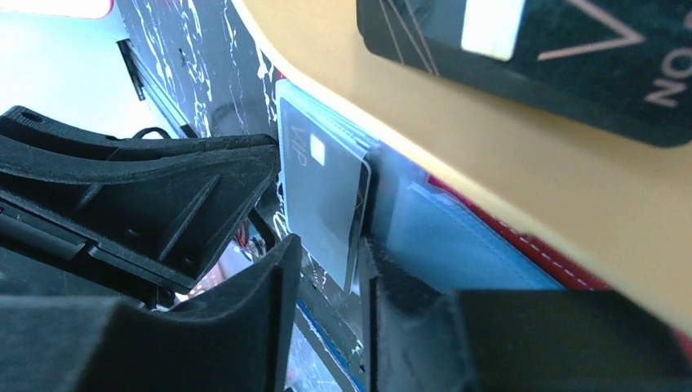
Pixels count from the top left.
Question: What's the distance from my viewpoint to the point at column 530, row 317 in cm? Leave out the unit.
Answer: 3.2

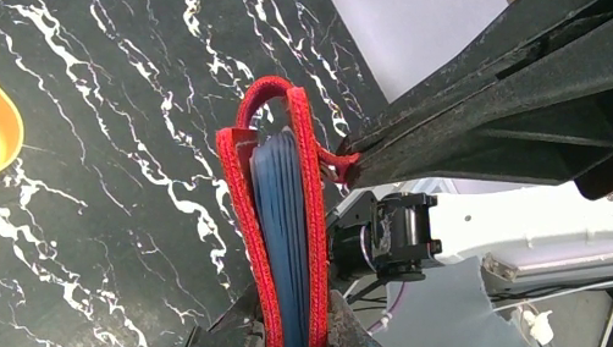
Question: What's the distance from my viewpoint to the point at column 453, row 326 in cm? Leave out the unit.
Answer: 75.2

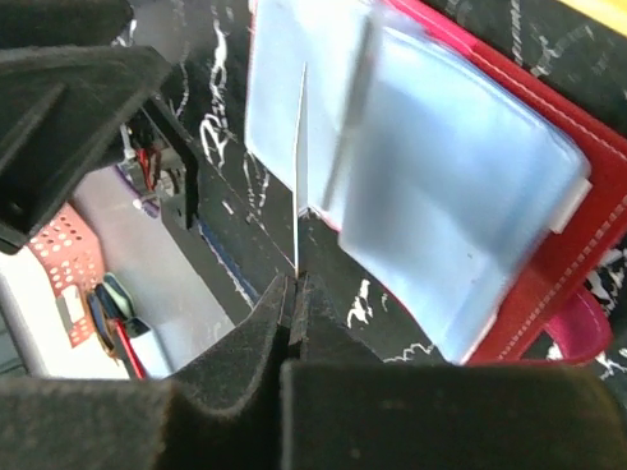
Question: What's the distance from my viewpoint to the point at column 319, row 22 in cm? Leave out the unit.
Answer: 18.1

